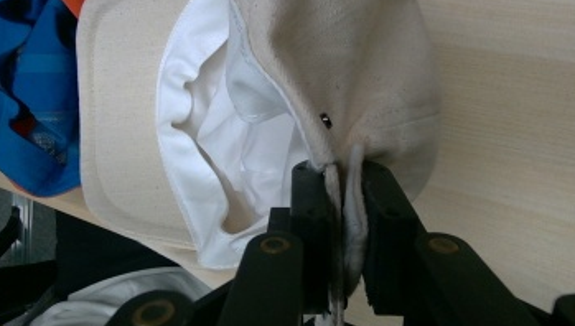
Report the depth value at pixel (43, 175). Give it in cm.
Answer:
28.8 cm
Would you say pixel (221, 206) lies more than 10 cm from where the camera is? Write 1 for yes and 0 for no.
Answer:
1
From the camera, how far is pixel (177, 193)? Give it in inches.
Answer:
9.9 in
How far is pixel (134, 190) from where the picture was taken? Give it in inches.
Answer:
10.1 in
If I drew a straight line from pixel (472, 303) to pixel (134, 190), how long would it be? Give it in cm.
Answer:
24.4 cm
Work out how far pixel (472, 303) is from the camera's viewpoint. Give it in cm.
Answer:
5.3 cm
